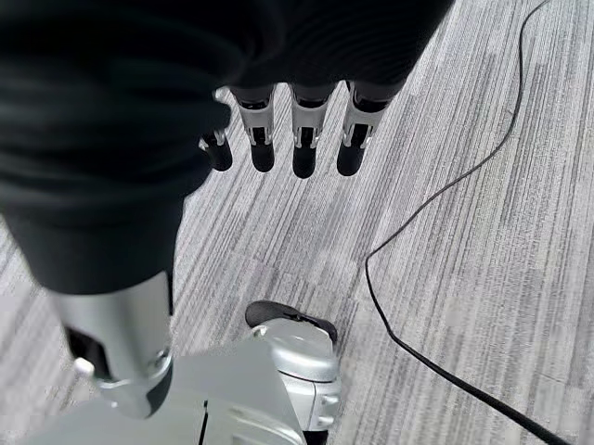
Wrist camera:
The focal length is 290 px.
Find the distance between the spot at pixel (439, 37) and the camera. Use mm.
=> It's 721 mm away.
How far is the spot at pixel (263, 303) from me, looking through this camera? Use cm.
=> About 57.6 cm.
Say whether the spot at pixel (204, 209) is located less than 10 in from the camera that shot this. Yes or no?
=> no
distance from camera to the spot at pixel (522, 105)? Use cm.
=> Approximately 65.5 cm.
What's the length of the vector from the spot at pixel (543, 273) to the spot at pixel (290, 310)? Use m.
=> Straight line: 0.490 m.
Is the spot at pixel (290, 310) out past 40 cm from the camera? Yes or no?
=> yes
